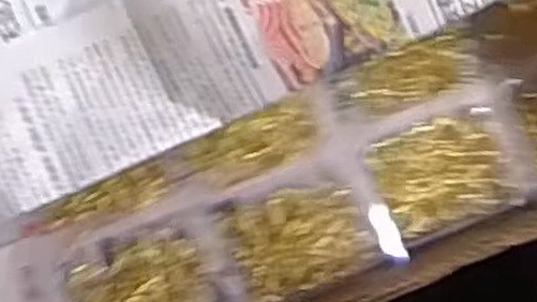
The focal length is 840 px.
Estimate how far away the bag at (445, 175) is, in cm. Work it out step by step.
Edge pixels: (378, 193), (505, 144)
True span ~ 7.1 cm
Apparent span = sqrt((505 - 378)**2 + (193 - 144)**2) = 136 px
Distance from the camera = focal length * true span / apparent span = 840 * 7.1 / 136 = 43.9 cm
